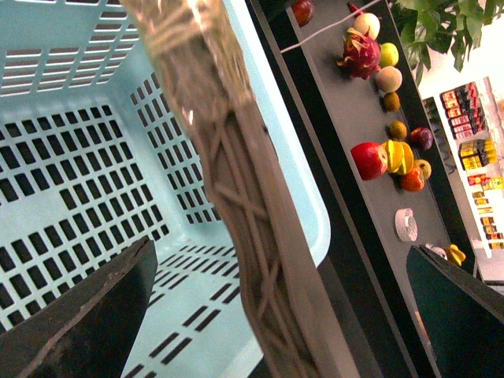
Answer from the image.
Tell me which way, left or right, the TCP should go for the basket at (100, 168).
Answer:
Left.
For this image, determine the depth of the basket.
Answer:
34.4 centimeters.
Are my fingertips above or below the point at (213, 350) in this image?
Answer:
Above.
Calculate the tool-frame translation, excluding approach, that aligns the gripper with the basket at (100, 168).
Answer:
Left 17.6 centimeters / down 8.2 centimeters.
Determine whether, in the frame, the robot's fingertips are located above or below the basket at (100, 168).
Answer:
Below.
